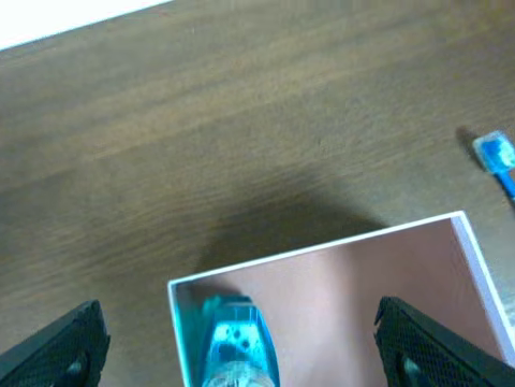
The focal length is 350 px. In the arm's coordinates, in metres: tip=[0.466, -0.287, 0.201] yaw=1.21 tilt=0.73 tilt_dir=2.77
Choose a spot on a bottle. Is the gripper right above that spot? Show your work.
Bottle: pixel (239, 310)
Spot straight below the gripper: (241, 306)
Gap right in the picture ~ 0.000 m
Gap up in the picture ~ -0.002 m
Picture right, in the arm's axes = (cos(yaw), sin(yaw)) = (cos(1.21), sin(1.21)) = (0.353, 0.936)
Picture up, in the arm's axes = (-sin(yaw), cos(yaw)) = (-0.936, 0.353)
Move = gap right * picture right + gap up * picture up = 0.000 * (0.353, 0.936) + (-0.002) * (-0.936, 0.353) = (0.002, -0.001) m
Target = tip + move = (0.466, -0.287) + (0.002, -0.001) = (0.468, -0.288) m
Length of the move = sqrt(0.002**2 + (-0.001)**2) = 0.002 m
Lined up (within 0.02 m)? 0.002 < 0.02, so yes
